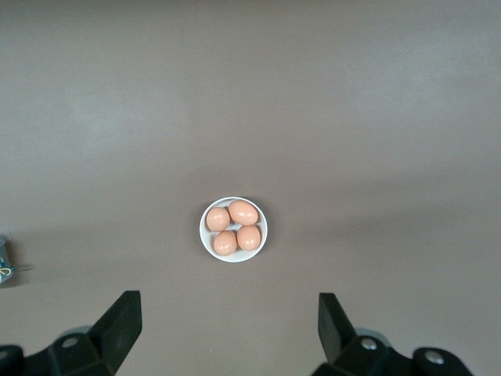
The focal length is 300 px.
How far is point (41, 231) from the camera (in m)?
0.575
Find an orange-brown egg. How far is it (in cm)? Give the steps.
Position in the image: (225, 242)
Edges: (225, 231), (225, 255)
Apparent size = 255 − 231 = 24 px
Physical size ≈ 4.2 cm
Distance = focal length × physical size ÷ apparent size = 300 × 4.2 ÷ 24 = 52.5 cm
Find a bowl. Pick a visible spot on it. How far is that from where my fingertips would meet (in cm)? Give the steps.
Where the fingertips would meet: at (232, 299), depth ≈ 16.4 cm
Bowl: at (207, 235), depth ≈ 54.5 cm
Forward = object depth − fingertip depth = 54.5 − 16.4 = 38.1 cm
Right of the fingertips ≈ -6.9 cm
Down from the fingertips ≈ 2.3 cm
Distance = √(forward² + right² + down²) = √(38.1² + (-6.9)² + 2.3²) = 38.8 cm
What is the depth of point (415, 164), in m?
0.564
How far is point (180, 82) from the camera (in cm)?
53.4
